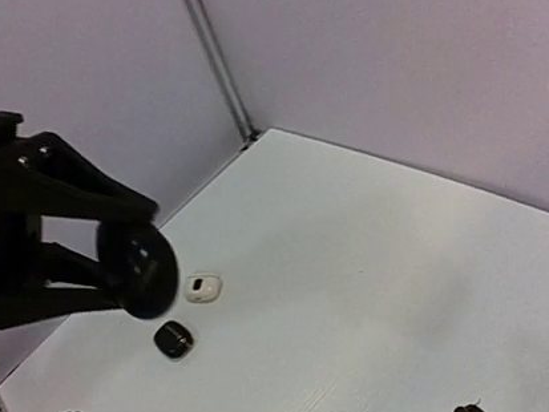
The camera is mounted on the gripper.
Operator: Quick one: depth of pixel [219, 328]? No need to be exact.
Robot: About 0.58 m
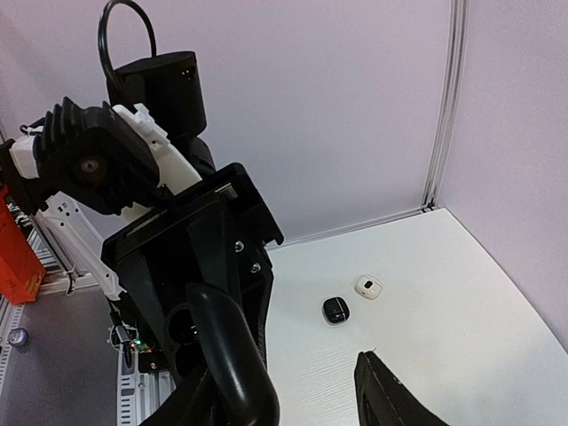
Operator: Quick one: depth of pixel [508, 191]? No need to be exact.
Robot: About 0.54 m
